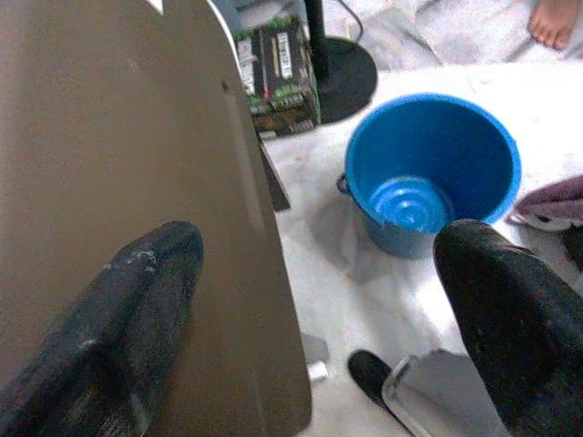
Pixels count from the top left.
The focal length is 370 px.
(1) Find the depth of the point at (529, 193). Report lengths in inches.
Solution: Approximately 29.3 inches.
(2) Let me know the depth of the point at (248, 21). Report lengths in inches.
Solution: The point at (248, 21) sits about 43.1 inches away.
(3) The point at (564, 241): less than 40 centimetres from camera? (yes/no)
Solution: no
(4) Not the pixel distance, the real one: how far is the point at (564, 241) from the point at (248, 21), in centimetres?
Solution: Somewhere around 98.9 centimetres.
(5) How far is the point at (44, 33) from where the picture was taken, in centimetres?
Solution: Roughly 13.6 centimetres from the viewpoint.
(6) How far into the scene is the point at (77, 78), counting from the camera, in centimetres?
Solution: It's about 14.1 centimetres away.
